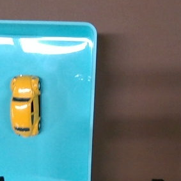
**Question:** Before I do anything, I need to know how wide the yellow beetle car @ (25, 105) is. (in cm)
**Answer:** Maybe 5 cm.

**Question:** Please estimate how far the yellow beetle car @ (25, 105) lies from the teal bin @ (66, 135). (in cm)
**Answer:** It comes to 9 cm.

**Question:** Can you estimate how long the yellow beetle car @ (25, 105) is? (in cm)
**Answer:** Approximately 10 cm.

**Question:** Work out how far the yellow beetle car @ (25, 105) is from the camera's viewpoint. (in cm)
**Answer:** 40 cm, roughly.

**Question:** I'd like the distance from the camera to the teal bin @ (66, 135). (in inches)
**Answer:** I'd estimate 17 in.

